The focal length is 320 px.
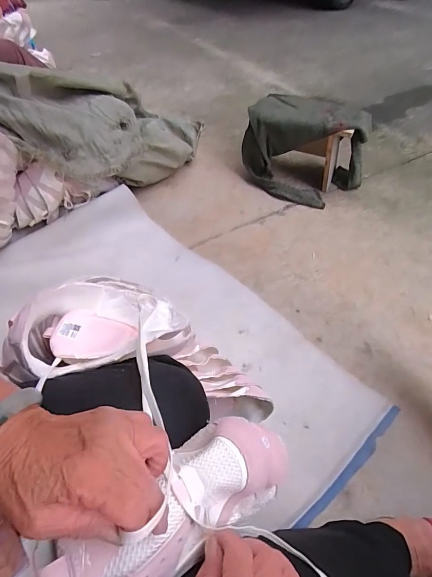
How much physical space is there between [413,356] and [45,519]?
80.2cm

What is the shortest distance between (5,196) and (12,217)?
0.224 ft

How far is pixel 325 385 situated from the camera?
71.2cm

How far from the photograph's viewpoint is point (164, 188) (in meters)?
1.18

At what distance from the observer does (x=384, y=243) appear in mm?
983

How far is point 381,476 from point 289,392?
222mm

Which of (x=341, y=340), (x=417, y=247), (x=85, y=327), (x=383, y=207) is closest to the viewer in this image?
(x=85, y=327)

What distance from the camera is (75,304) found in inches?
18.12

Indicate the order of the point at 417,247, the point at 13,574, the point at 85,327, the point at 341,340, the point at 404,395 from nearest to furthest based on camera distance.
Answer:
the point at 13,574
the point at 85,327
the point at 404,395
the point at 341,340
the point at 417,247

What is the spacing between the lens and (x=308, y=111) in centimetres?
107.3

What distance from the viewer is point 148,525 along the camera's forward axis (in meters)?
0.21

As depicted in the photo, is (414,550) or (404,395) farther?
(404,395)

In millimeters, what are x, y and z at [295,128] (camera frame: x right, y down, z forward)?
(255, -515, 1038)

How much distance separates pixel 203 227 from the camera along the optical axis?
1.07 meters

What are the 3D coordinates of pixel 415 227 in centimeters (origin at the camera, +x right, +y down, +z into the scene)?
(63.6, -19.5, 103.1)

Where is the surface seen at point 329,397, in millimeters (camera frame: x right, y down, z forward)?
(244, 234, 694)

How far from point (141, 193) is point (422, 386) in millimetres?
1021

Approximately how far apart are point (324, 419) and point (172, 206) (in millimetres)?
815

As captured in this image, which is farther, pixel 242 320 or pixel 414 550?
pixel 242 320

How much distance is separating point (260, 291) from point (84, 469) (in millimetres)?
724

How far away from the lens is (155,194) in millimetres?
1166

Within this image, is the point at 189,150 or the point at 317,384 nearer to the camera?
the point at 317,384

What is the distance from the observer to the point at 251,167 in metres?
1.18
